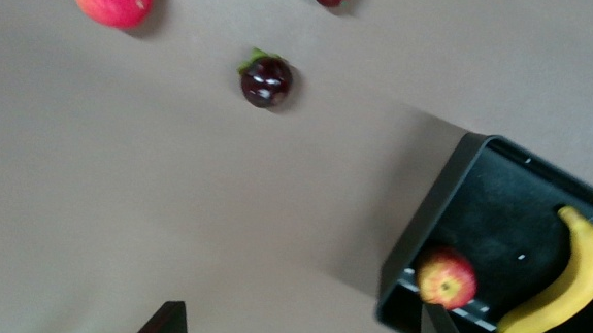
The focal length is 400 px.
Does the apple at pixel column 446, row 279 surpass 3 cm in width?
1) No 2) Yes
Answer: 2)
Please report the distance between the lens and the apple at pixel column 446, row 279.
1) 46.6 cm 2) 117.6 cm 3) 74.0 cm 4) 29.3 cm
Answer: 1)
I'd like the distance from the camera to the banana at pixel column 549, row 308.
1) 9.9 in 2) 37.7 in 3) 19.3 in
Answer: 3)
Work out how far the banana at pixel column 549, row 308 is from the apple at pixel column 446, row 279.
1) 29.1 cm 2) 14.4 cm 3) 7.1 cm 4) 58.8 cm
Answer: 2)
